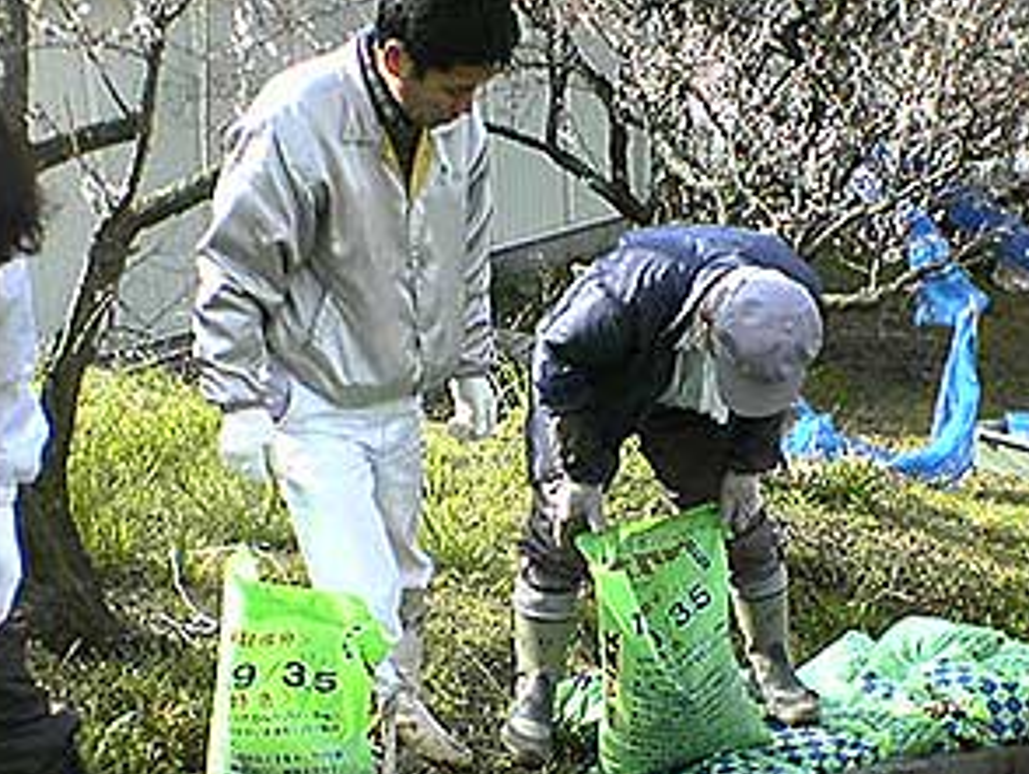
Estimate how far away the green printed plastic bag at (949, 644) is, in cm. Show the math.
Opposite edges: (876, 659), (1004, 632)
True size ≈ 34.3 cm
Size in pixels = sqrt((1004 - 876)^2 + (659 - 632)^2) = 131 px
Focal length ≈ 1980 px
Distance from the camera = focal length * true size / size in pixels = 1980 * 34.3 / 131 = 518.4 cm
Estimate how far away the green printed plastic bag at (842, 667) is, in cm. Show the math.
Opposite edges: (809, 687), (874, 640)
True size ≈ 21.2 cm
Size in pixels = sqrt((874 - 809)^2 + (687 - 640)^2) = 80 px
Distance from the camera = focal length * true size / size in pixels = 1980 * 21.2 / 80 = 524.7 cm
